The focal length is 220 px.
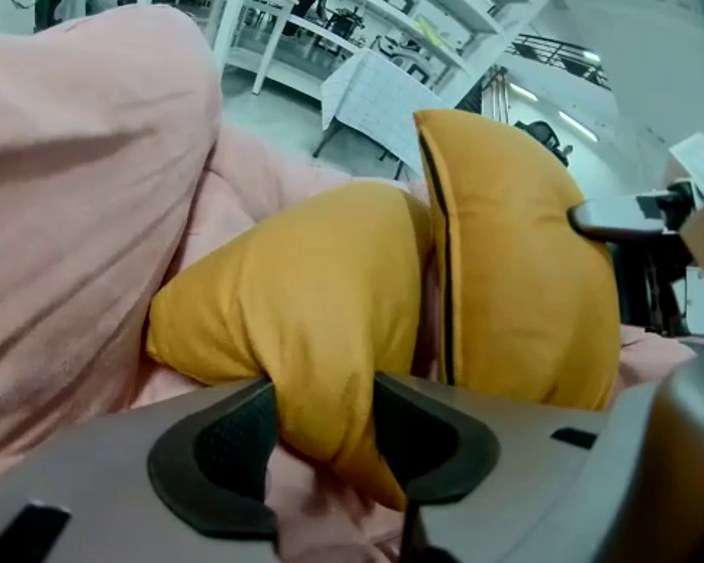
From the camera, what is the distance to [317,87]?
1473 millimetres

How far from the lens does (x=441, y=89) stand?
5.373 ft

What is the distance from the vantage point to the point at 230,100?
104.0 cm

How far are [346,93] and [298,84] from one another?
2.905 ft

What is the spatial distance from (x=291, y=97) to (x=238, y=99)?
0.54 metres

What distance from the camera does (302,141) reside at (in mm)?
1207

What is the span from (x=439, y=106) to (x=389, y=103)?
0.25m

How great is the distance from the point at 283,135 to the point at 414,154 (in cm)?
78.2

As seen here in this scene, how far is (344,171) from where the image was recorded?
1266 mm

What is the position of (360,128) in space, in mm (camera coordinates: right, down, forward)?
(64, -799, 1004)

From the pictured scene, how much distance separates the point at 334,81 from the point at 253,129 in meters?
0.54

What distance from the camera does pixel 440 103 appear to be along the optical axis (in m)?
0.87

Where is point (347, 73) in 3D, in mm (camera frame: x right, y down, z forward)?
(11, -963, 778)

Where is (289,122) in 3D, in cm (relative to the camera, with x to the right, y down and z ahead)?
(-39.9, -109.1, 124.5)

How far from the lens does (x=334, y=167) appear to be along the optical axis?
1.23 meters

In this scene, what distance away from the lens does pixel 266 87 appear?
53.41 inches

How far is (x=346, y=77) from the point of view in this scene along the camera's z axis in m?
0.79
